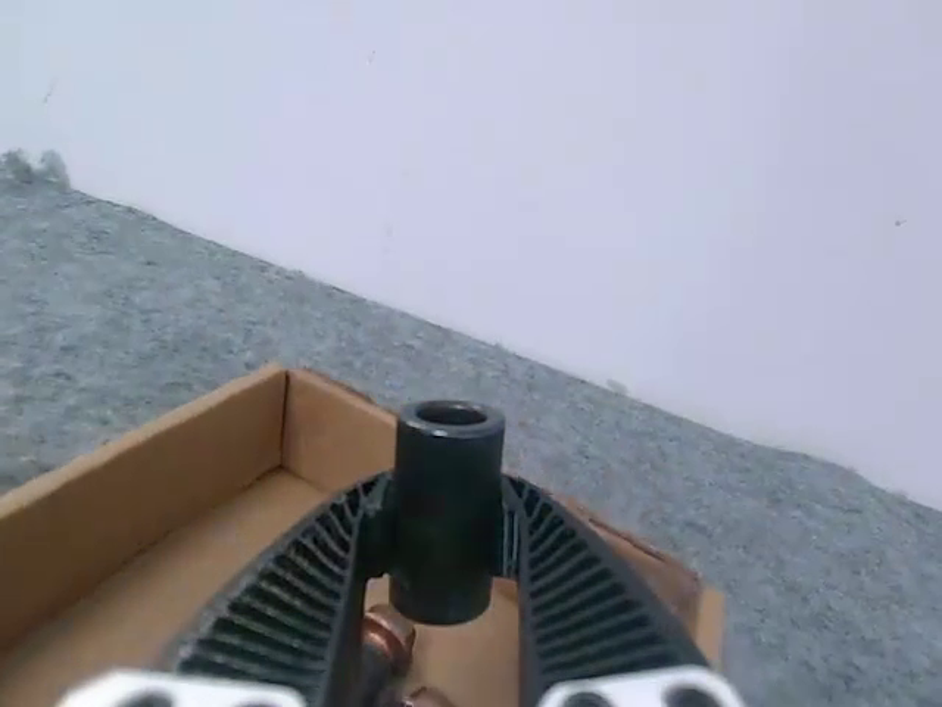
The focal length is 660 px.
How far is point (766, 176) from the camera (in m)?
0.319
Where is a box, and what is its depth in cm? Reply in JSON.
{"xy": [161, 494], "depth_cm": 18.6}
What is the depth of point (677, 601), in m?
0.194
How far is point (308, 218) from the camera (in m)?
0.382
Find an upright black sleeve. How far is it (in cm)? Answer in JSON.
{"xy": [448, 503], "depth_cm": 11.1}
